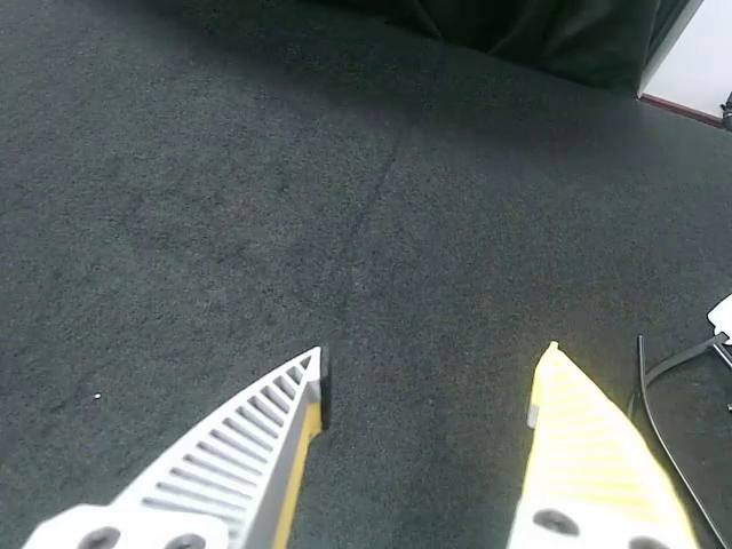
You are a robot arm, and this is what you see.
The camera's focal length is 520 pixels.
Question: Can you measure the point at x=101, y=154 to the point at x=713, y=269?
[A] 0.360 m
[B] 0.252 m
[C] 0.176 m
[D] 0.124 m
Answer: [A]

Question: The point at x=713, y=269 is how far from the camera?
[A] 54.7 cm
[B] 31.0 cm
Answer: [B]

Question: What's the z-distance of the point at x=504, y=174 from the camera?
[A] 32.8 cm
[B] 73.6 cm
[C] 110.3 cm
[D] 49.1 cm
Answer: [A]

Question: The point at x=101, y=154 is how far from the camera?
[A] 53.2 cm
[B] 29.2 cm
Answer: [B]

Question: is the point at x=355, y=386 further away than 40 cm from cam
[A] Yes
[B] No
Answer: [B]

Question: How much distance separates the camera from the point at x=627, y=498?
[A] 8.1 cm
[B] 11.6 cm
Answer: [A]

